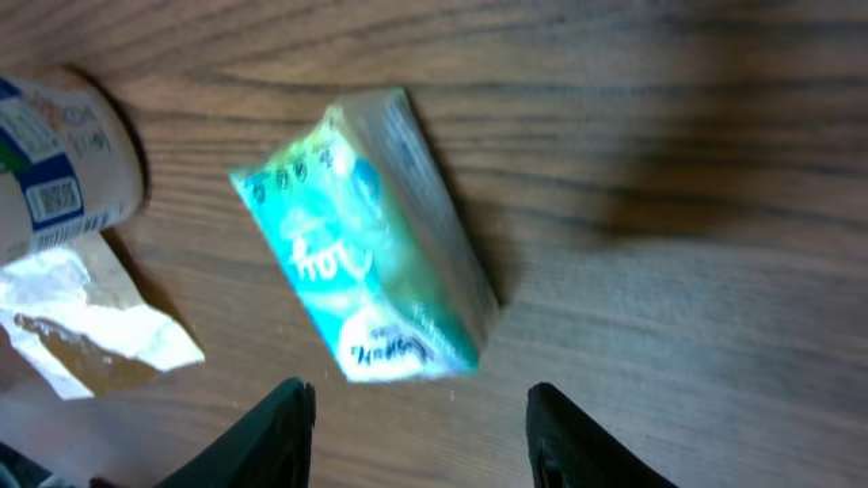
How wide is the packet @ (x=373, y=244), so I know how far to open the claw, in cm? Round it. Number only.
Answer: 5
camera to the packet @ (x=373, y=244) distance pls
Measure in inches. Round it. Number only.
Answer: 4
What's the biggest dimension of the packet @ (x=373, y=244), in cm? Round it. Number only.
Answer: 7
